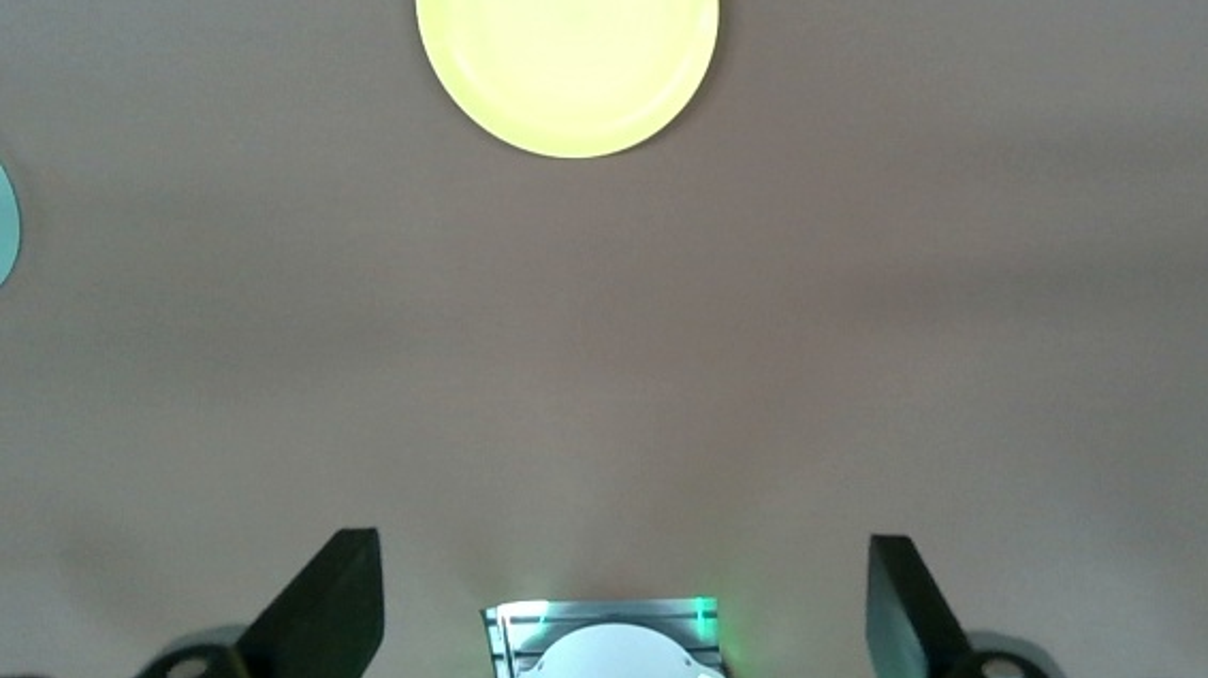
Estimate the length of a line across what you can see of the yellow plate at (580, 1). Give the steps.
Actual size ≈ 18.6 cm
Opposite edges: (417, 1), (718, 1)
Apparent size = 718 - 417 = 301 px
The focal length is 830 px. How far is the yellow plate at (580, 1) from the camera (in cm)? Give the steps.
Depth = focal length * actual size / apparent size = 830 * 18.6 / 301 = 51.3 cm
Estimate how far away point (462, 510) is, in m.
0.652
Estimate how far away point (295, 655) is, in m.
0.117
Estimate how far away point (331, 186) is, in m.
0.561
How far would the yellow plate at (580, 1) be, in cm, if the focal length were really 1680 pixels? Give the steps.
Depth = focal length * actual size / apparent size = 1680 * 18.6 / 301 = 103.8 cm
